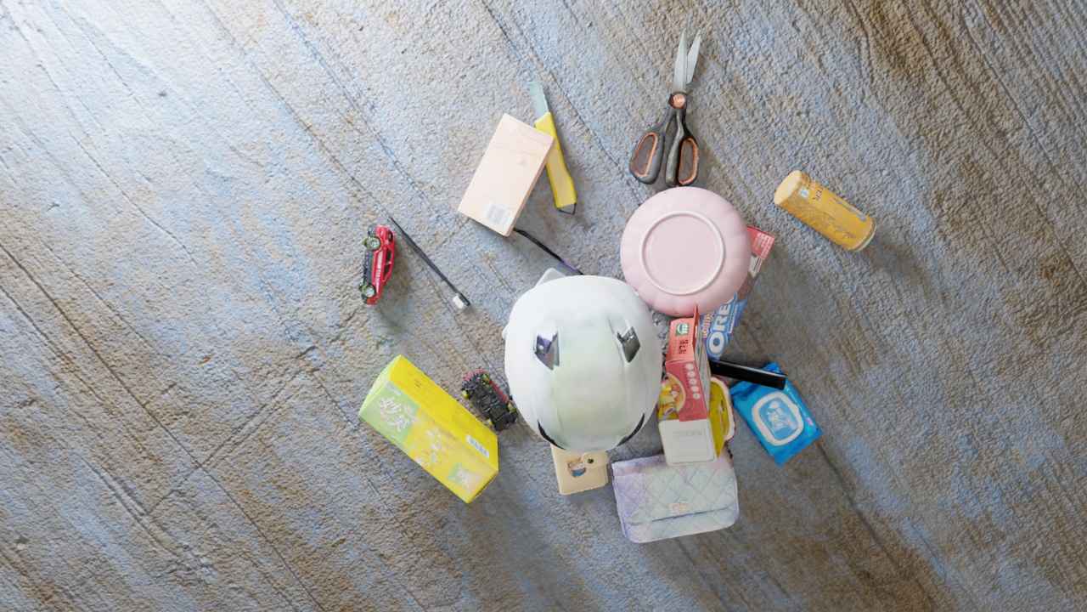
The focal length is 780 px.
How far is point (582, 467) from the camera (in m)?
1.223
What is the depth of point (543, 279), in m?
1.182
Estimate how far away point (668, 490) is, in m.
1.196
